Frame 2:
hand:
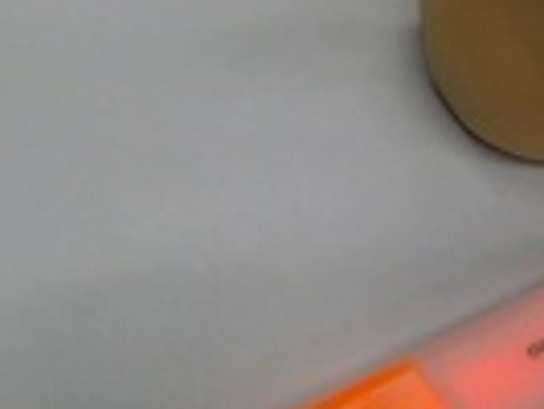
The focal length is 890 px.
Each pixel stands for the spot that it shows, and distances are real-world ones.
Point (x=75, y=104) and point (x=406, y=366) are 10 centimetres apart.
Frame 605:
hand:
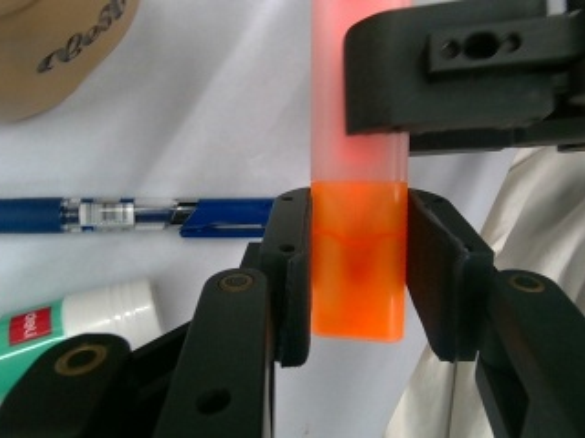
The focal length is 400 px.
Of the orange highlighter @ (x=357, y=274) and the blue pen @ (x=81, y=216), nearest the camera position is the orange highlighter.
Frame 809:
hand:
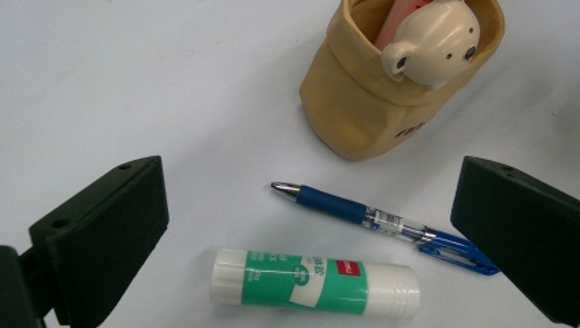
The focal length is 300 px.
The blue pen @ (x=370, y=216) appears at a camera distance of 16 centimetres.
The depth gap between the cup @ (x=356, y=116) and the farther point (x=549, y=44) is 10 centimetres.
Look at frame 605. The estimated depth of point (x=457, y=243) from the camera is 7 centimetres.
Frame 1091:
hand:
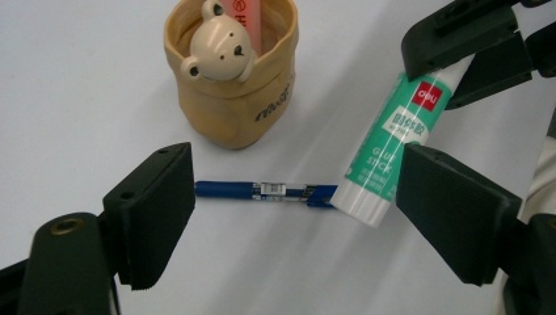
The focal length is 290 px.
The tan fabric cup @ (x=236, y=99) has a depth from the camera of 16 centimetres.
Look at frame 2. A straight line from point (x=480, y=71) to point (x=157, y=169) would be 8 centimetres long.
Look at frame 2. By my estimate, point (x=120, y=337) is 18 centimetres from the camera.
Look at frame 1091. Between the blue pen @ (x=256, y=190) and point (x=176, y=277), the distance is 7 centimetres.
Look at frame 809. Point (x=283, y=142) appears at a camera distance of 18 centimetres.
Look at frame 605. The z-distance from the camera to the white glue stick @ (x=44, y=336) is 12 centimetres.
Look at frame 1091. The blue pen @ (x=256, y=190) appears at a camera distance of 19 centimetres.
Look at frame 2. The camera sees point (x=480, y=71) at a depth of 21 centimetres.
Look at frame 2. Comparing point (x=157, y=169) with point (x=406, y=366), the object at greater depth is point (x=157, y=169).
